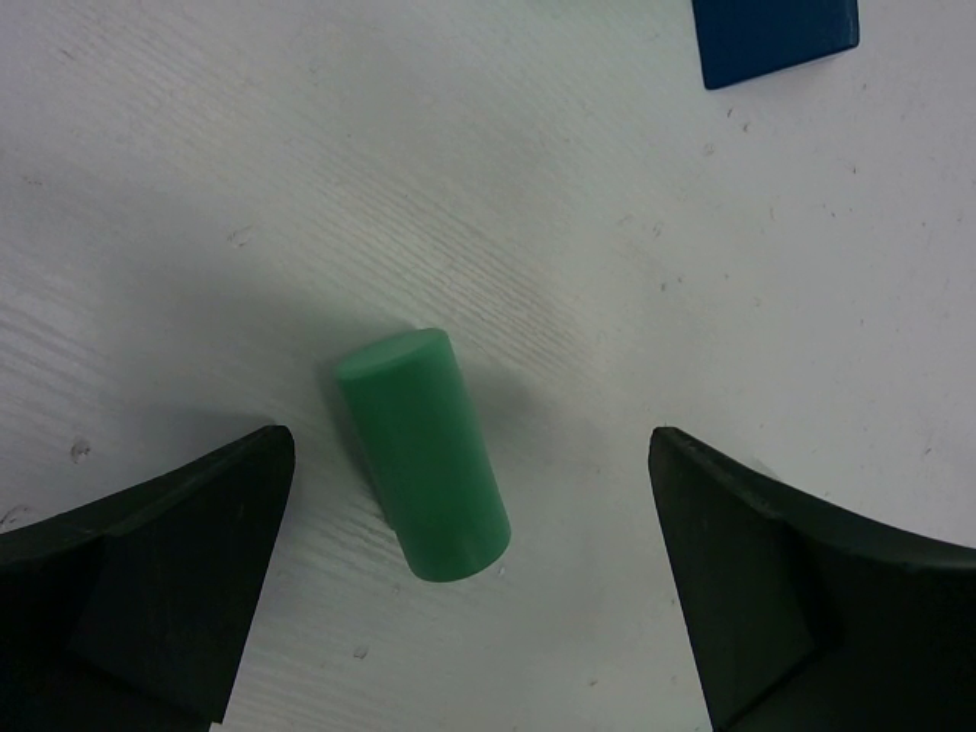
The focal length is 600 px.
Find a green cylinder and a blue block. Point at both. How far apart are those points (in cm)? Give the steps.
Green cylinder: pixel (420, 459), depth ≈ 13.7 cm
Blue block: pixel (770, 37), depth ≈ 17.0 cm
Offset in the image plane ≈ 15.2 cm
Depth offset = 17.0 - 13.7 = 3.3 cm
Distance = √(offset in the image plane² + depth offset²) = √(15.2² + 3.3²) = 15.6 cm
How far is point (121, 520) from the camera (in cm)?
8.8
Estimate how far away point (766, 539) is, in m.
0.086
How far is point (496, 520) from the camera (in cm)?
15.1
